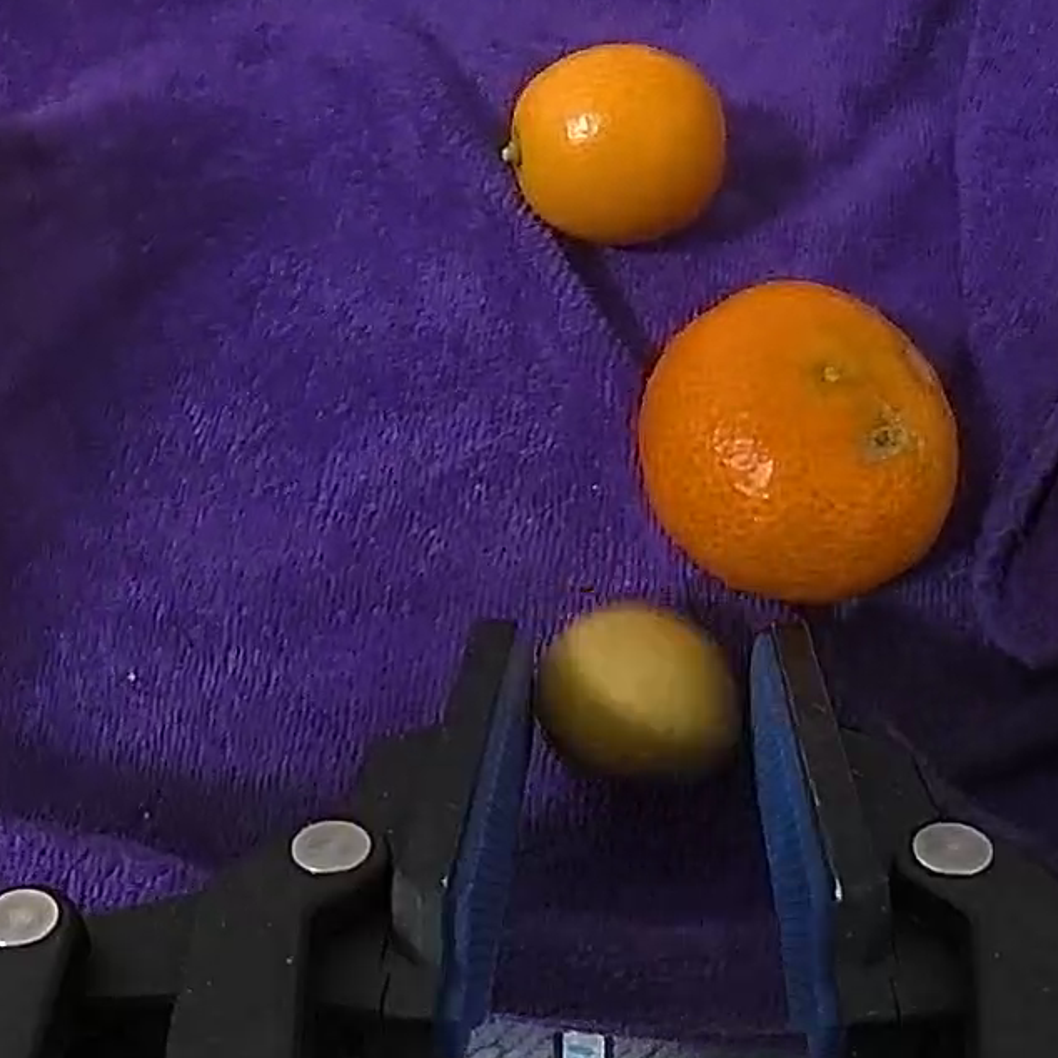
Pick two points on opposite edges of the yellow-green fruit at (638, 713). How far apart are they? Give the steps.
Actual size ≈ 2.1 cm
Opposite edges: (637, 777), (642, 605)
Size in the image = √((642 − 637)² + (777 − 605)²) = 172 px
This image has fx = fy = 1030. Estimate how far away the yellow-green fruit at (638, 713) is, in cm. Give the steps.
Distance = focal length × actual size ÷ size in the image = 1030 × 2.1 ÷ 172 = 12.6 cm
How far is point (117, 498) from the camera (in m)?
0.15
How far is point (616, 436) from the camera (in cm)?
15.2
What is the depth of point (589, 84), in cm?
15.3
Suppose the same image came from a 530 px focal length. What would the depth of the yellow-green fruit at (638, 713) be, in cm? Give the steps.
Distance = focal length × actual size ÷ size in the image = 530 × 2.1 ÷ 172 = 6.5 cm
